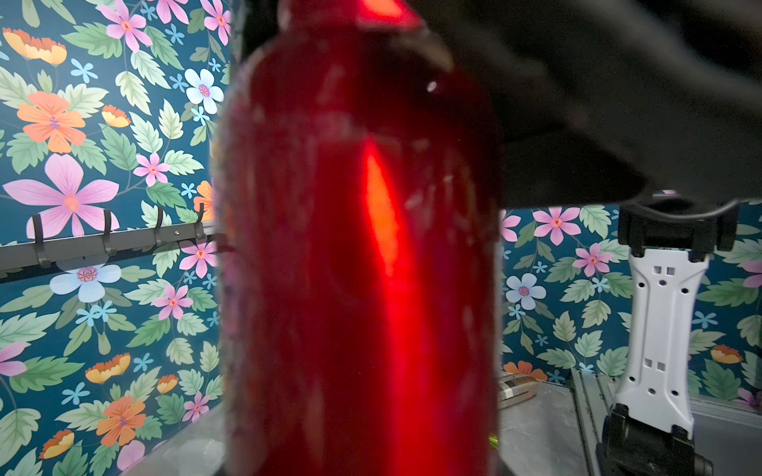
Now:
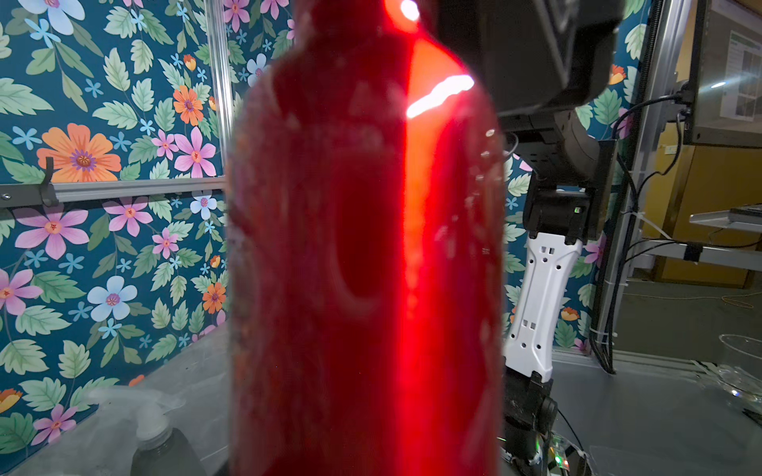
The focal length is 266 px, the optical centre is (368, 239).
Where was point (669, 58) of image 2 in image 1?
out of view
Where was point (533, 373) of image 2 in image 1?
[675, 427]
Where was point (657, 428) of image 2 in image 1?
out of view
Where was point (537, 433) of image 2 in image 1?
out of view
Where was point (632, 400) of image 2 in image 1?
out of view
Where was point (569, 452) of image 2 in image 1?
out of view
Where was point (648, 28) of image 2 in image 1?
out of view
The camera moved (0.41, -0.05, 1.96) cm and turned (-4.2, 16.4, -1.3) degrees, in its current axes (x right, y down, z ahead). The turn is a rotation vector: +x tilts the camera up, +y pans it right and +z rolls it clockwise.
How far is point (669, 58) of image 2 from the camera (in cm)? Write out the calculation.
In image 1: out of view, so can't triangulate
Depth by eye ~ 50.2 cm
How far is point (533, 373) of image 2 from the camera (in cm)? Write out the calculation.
In image 1: (675, 427)
Lens distortion: small, but non-square pixels can throw off triangulation
Depth by eye ~ 36.8 cm
